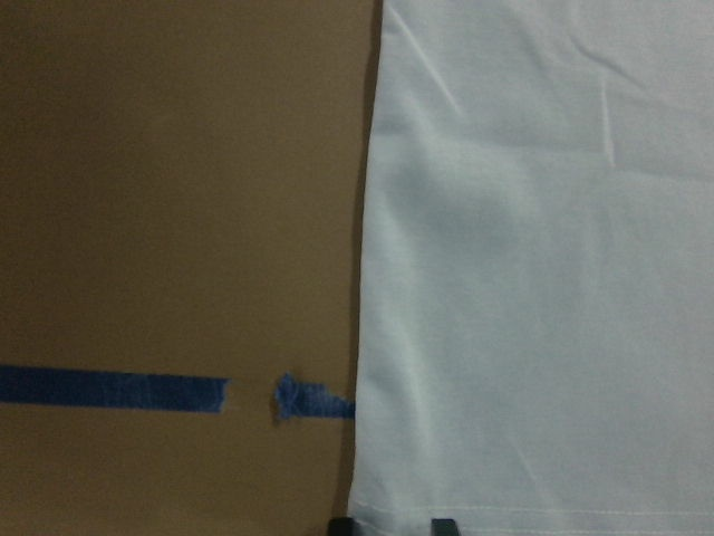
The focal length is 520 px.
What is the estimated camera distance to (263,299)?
155 mm

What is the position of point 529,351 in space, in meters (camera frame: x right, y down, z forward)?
(0.057, 0.027, 0.173)

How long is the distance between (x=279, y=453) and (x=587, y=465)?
105 millimetres

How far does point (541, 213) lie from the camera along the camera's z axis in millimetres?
175

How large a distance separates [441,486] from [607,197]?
113 millimetres

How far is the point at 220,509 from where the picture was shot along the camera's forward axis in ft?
0.498

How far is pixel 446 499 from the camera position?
16.6 cm

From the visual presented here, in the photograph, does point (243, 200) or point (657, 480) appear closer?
point (243, 200)

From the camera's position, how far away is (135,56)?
0.149 meters

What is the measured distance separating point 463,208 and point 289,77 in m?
0.068

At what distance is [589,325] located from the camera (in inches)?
7.02

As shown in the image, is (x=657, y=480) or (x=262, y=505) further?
(x=657, y=480)

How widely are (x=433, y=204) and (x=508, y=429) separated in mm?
78

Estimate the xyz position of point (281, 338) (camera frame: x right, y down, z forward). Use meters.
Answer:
(-0.023, 0.020, 0.156)

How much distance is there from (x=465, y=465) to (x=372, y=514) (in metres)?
0.034

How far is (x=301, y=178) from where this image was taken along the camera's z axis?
0.158 meters

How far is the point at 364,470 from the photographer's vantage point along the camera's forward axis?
0.161 metres

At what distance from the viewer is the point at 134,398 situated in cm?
14.7

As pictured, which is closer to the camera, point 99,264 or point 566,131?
point 99,264

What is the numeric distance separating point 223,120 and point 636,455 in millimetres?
177

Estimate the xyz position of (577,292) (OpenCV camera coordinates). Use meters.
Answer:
(0.075, 0.007, 0.177)
